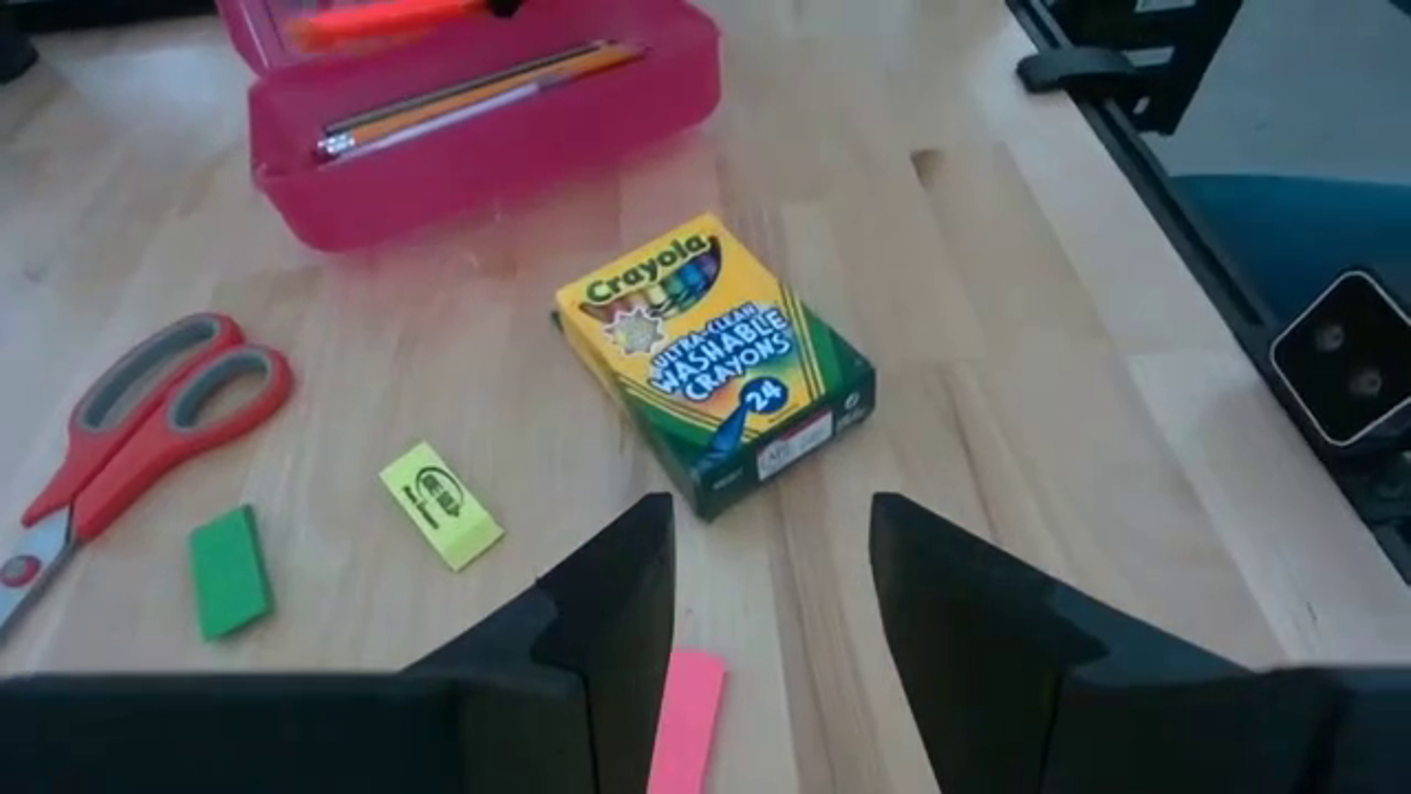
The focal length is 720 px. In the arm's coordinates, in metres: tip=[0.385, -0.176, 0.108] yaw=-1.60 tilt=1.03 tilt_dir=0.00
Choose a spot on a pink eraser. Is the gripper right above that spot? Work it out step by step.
Pink eraser: at (688, 717)
Spot straight below the gripper: (767, 727)
Error right in the picture ~ -0.021 m
Error up in the picture ~ 0.002 m
Picture right, in the arm's axes = (cos(yaw), sin(yaw)) = (cos(-1.60), sin(-1.60)) = (-0.029, -1.000)
Picture up, in the arm's axes = (-sin(yaw), cos(yaw)) = (1.000, -0.029)
Move = error right * picture right + error up * picture up = -0.021 * (-0.029, -1.000) + 0.002 * (1.000, -0.029) = (0.003, 0.021) m
Target = tip + move = (0.385, -0.176) + (0.003, 0.021) = (0.388, -0.155) m
Length of the move = sqrt(0.003**2 + 0.021**2) = 0.021 m
Lined up (within 0.02 m)? 0.021 >= 0.02, so no
